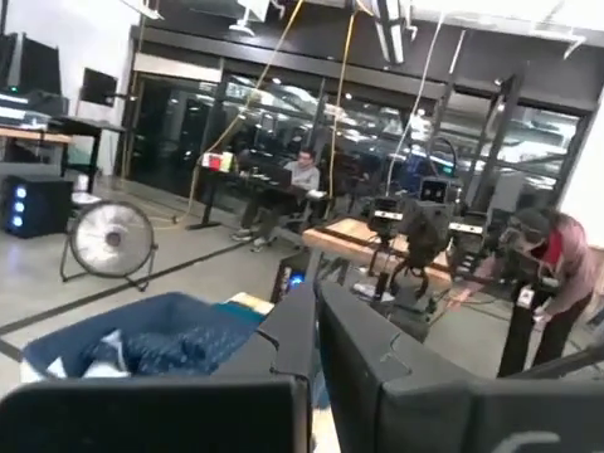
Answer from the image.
Relative to the camera, is the spot at pixel 259,420 farther off than the spot at pixel 59,191? Return a boolean. False
Depth to the floor fan, please. Tell me briefly. 2.8 meters.
Locate a person and estimate the distance from the camera (meters). 563,272, 1.9 meters
